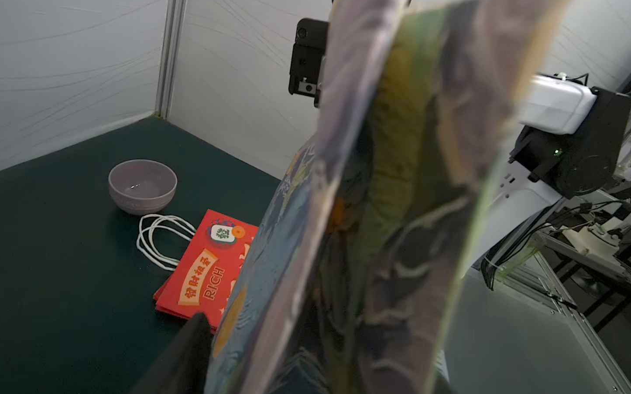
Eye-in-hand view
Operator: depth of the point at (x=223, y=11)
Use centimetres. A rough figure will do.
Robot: That's 70 cm.
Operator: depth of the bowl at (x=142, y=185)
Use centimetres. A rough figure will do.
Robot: That's 55 cm.
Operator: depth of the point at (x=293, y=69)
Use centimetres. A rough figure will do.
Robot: That's 27 cm.
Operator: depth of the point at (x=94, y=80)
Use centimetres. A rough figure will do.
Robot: That's 59 cm.
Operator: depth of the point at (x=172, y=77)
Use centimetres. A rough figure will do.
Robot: That's 81 cm.
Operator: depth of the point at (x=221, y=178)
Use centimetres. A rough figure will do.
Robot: That's 70 cm.
